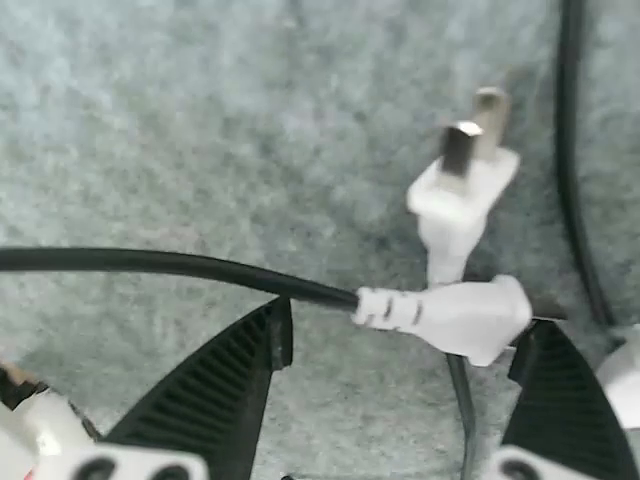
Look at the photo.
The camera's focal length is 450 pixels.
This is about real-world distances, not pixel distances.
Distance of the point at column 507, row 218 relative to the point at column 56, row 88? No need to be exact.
Around 124 mm
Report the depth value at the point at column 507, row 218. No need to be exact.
Around 113 mm
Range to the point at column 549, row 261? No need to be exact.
Around 116 mm
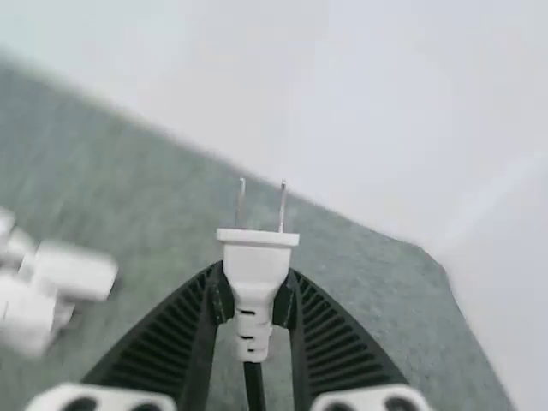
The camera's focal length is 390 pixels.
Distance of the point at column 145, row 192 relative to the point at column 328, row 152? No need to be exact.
Around 253 mm
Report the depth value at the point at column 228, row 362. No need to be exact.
Around 305 mm
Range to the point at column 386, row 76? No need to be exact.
Around 473 mm
